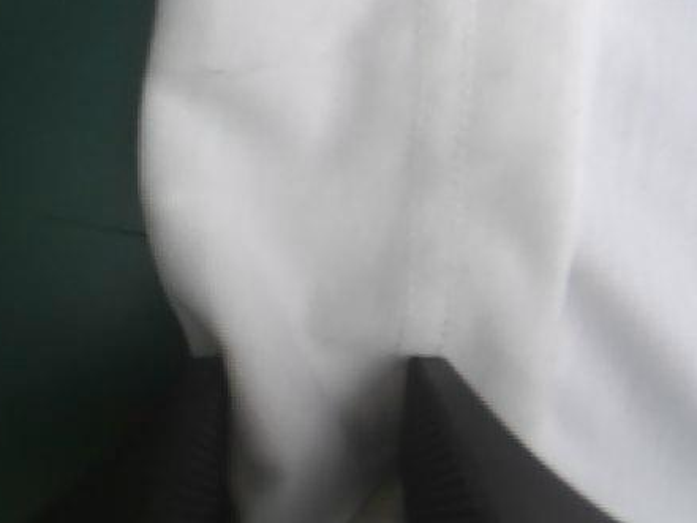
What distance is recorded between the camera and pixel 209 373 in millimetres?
111

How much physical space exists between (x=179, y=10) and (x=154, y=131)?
17mm

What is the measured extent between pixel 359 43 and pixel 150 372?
0.058 meters

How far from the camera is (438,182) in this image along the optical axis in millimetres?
112

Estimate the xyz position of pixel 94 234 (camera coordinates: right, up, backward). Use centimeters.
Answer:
(-3.8, 0.4, -11.4)

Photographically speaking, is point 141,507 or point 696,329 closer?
point 141,507

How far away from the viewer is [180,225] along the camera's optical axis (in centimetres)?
10.8

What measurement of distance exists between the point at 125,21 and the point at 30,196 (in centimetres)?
2.9

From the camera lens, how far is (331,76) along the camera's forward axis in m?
0.109

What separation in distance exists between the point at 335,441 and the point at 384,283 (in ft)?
0.079

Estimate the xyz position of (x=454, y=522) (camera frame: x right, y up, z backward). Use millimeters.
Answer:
(12, -29, -91)

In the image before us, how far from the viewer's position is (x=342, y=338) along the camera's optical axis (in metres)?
0.115

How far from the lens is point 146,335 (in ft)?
0.387

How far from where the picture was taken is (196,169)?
10.7cm

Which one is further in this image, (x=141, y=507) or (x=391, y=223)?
(x=391, y=223)

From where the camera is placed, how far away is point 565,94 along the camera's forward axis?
0.110 meters

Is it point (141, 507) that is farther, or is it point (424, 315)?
point (424, 315)

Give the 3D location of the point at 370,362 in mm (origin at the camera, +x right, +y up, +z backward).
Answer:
(3, -15, -116)

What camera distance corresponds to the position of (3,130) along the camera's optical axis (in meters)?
0.110

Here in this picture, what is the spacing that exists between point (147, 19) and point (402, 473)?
7.7 centimetres

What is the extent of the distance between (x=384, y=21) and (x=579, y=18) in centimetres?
2.7
